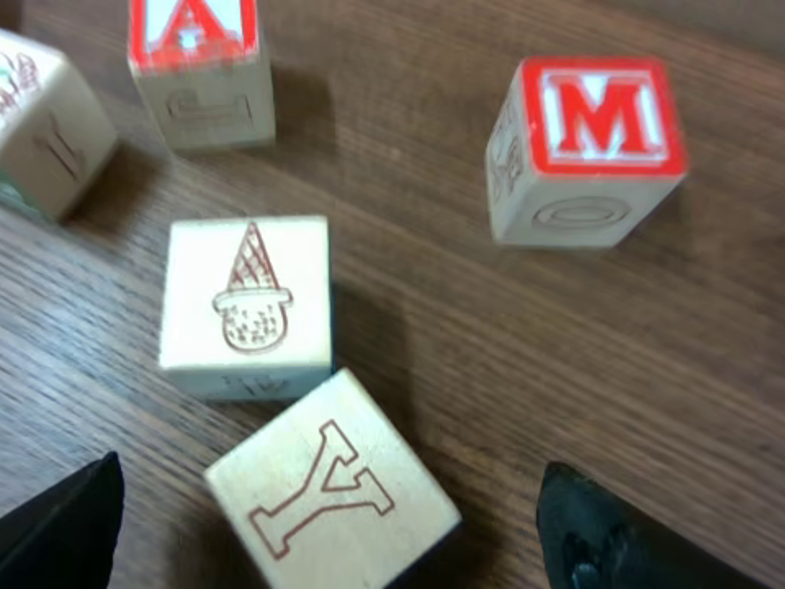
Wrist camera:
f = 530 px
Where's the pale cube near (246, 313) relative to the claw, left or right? left
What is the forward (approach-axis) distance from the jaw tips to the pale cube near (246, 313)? 19mm
